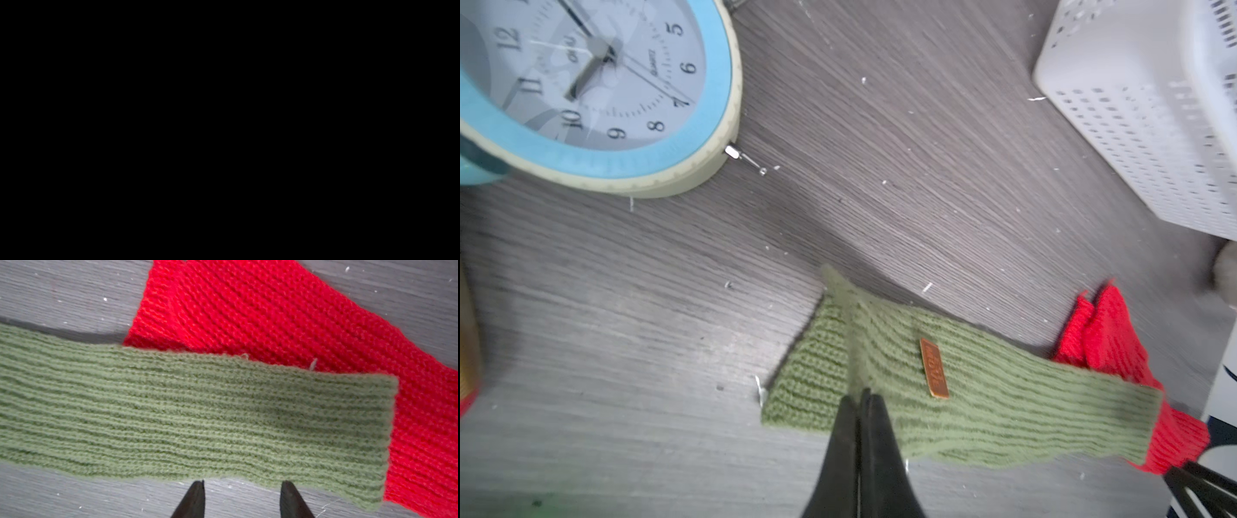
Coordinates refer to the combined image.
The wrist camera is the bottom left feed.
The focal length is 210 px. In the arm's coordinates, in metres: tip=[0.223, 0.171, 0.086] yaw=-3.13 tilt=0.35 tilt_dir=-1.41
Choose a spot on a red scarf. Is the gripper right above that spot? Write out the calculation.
Red scarf: at (282, 309)
Spot straight below the gripper: (256, 435)
Gap right in the image: about 0.018 m
Gap up in the image: about 0.082 m
Image right, in the arm's axes = (cos(yaw), sin(yaw)) = (cos(-3.13), sin(-3.13)) = (-1.000, -0.012)
Image up, in the arm's axes = (-sin(yaw), cos(yaw)) = (0.012, -1.000)
Move = gap right * image right + gap up * image up = 0.018 * (-1.000, -0.012) + 0.082 * (0.012, -1.000) = (-0.017, -0.082) m
Goal = tip + move = (0.223, 0.171) + (-0.017, -0.082) = (0.206, 0.089) m
Distance to move = sqrt((-0.017)^2 + (-0.082)^2) = 0.084 m
Lined up (within 0.02 m)? 0.084 >= 0.02, so no
